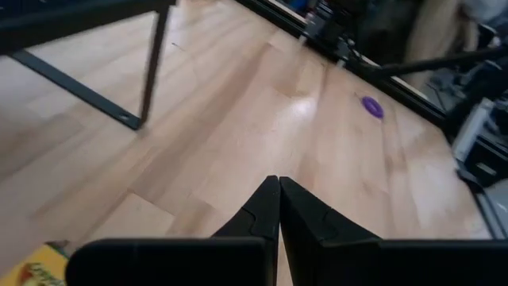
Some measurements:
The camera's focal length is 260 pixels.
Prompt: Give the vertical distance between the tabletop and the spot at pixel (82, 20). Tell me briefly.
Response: It's 0.131 metres up.

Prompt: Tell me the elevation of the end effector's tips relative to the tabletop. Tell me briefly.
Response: The drop is 0.123 metres.

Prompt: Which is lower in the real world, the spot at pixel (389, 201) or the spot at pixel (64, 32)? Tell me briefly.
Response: The spot at pixel (389, 201) is lower.

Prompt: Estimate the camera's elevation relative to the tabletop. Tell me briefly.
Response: The camera is at 0.203 metres.

